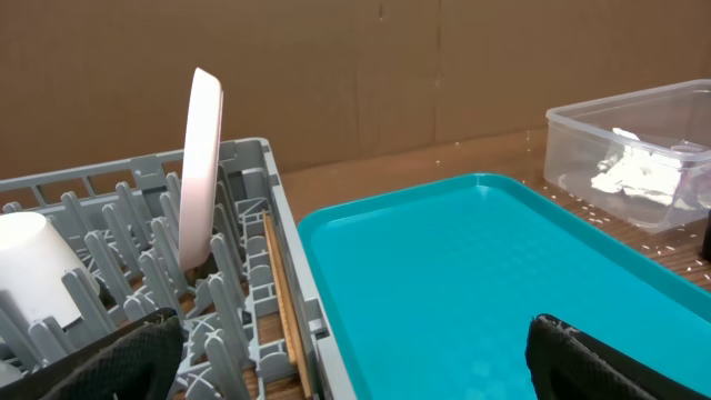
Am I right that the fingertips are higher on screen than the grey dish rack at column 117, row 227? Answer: No.
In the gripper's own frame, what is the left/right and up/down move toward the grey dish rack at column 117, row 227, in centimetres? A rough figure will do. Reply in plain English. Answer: In gripper coordinates, pointing the fingers straight at the grey dish rack at column 117, row 227 calls for a shift of 24 cm to the left and 11 cm down.
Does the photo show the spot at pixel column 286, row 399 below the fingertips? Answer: Yes.
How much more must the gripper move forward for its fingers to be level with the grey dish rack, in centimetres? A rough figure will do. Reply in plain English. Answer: To be level with the grey dish rack, the gripper must still advance 24 cm.
